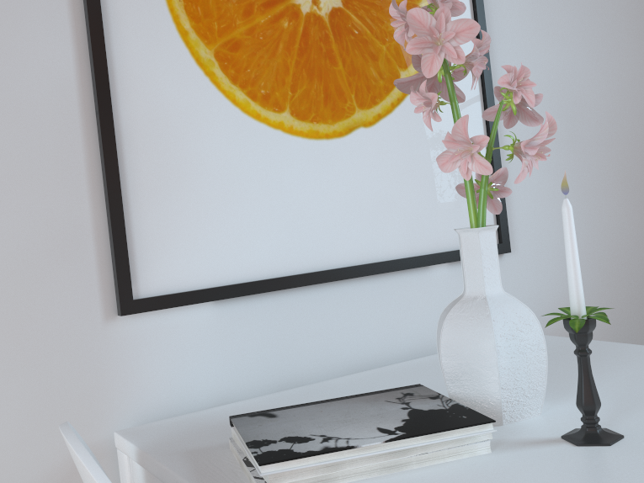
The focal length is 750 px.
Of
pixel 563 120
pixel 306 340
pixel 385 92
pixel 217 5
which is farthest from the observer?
pixel 563 120

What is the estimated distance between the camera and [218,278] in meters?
1.19

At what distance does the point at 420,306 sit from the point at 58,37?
0.79 meters

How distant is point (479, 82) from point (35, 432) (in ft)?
3.38

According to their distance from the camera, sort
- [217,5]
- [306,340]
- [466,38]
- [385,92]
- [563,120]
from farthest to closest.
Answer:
[563,120] > [385,92] > [306,340] > [217,5] > [466,38]

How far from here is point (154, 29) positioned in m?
1.14

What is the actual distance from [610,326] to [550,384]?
0.68 metres

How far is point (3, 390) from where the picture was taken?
1025 mm

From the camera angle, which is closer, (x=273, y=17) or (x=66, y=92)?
(x=66, y=92)

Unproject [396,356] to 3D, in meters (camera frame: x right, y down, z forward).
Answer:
(0.14, 0.21, 1.38)

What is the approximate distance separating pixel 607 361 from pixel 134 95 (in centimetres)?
84

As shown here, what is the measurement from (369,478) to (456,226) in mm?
751

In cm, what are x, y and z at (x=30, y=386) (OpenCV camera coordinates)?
(-41, 20, 104)

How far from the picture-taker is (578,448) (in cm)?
81

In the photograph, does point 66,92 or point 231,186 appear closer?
point 66,92

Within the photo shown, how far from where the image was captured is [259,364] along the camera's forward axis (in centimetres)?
123

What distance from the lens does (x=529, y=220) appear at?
5.14 feet

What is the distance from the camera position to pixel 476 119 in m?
1.48

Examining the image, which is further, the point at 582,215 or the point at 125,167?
the point at 582,215

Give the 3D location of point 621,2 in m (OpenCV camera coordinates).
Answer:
(0.70, -0.56, 1.75)

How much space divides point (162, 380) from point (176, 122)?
1.31ft

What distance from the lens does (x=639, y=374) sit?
109cm

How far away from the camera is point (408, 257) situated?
4.52 feet
